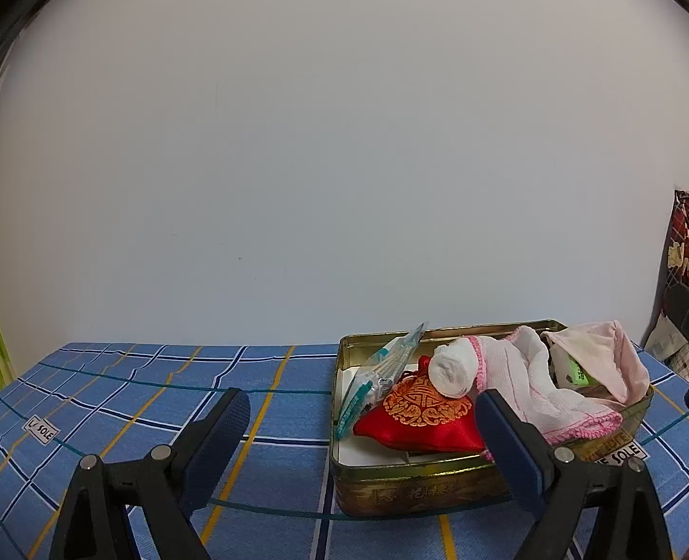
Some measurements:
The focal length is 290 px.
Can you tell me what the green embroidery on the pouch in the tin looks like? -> The embroidery on the pouch is gold or orange rather than green, and it forms an ornate rounded pattern.
In this picture, how far from the camera is the spot at [453, 369] in inches? -> 7.8
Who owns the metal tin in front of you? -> I can't tell who owns the tin from this photo.
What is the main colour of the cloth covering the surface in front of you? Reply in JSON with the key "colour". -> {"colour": "blue"}
Say which is nearer to the lens: the red embroidered pouch at [420, 422] or the spot at [257, 367]. -> red embroidered pouch at [420, 422]
Which of these is closer to the viewer: the gold metal tin at [406, 488] or the blue checked cloth at [119, 410]? -> gold metal tin
